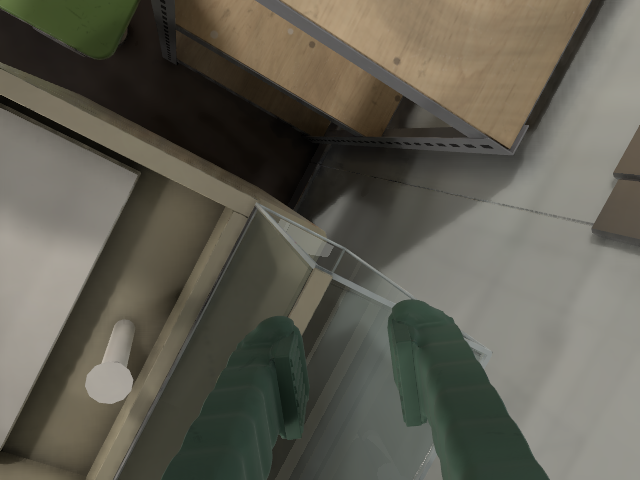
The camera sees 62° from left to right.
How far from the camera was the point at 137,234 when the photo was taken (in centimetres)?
70.1

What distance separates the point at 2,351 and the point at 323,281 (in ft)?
1.744

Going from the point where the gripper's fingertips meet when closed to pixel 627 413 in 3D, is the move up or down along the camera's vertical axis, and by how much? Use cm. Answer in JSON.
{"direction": "down", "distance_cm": 7.4}

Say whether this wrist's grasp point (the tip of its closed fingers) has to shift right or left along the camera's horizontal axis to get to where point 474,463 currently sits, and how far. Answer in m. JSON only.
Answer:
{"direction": "right", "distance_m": 0.021}

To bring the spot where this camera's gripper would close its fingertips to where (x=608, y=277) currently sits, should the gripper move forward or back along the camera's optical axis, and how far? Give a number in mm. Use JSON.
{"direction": "forward", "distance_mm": 224}

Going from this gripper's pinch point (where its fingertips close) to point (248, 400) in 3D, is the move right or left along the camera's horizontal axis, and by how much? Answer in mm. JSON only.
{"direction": "left", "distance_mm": 34}

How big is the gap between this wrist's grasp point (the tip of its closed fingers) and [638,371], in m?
0.279

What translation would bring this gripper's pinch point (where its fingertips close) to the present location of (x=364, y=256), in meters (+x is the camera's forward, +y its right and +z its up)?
(0.689, 0.064, 0.022)

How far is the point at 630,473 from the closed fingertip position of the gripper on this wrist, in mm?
265

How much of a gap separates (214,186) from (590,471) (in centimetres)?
46.8

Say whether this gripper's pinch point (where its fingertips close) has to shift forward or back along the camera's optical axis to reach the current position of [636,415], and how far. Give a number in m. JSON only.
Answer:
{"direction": "forward", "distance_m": 0.150}

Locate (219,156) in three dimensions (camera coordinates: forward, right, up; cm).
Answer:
(144.9, -27.3, 22.7)

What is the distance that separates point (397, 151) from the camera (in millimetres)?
998

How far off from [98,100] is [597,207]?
1.223 m

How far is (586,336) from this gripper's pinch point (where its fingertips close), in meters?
0.303

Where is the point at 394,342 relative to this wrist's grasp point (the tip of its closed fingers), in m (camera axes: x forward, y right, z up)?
(-0.032, 0.015, 0.013)

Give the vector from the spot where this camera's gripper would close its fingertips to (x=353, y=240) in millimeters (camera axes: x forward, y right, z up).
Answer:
(766, 50, 50)

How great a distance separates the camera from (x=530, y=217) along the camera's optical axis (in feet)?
1.890

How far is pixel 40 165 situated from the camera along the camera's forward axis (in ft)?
2.036

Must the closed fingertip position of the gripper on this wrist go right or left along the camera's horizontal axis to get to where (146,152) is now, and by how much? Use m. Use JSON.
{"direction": "left", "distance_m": 0.210}
